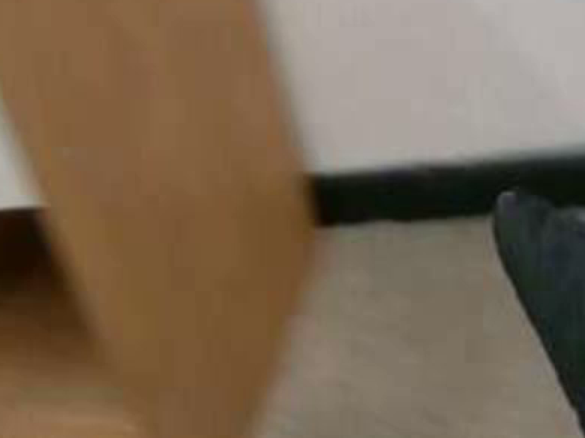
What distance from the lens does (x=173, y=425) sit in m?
0.592

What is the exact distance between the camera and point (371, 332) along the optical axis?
732mm

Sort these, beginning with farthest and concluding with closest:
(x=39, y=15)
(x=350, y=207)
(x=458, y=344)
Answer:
1. (x=350, y=207)
2. (x=458, y=344)
3. (x=39, y=15)

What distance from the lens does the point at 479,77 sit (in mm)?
718

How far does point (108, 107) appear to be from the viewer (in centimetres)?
53.2

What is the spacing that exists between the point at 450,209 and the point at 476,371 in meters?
0.162

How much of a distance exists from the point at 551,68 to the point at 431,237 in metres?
0.168

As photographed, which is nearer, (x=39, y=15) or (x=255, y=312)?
(x=39, y=15)

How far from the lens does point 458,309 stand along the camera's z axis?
715mm

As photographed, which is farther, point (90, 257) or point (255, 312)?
point (255, 312)

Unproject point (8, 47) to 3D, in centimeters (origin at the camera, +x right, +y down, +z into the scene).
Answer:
(-18.1, -8.3, 44.4)

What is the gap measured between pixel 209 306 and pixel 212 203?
69 millimetres

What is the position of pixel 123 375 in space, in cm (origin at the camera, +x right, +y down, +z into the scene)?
(-12.7, 8.9, 54.3)

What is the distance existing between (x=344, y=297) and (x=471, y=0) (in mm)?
244

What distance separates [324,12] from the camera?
730mm

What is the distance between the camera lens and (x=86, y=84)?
50.9 centimetres

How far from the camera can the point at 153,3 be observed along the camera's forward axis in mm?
585

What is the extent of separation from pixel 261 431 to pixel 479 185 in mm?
278

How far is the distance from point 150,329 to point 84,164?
119mm

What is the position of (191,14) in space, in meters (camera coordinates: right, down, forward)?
(-0.088, -0.134, 0.634)

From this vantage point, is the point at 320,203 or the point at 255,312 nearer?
the point at 255,312

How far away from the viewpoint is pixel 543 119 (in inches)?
28.37

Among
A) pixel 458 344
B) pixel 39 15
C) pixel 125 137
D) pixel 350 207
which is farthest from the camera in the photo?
pixel 350 207
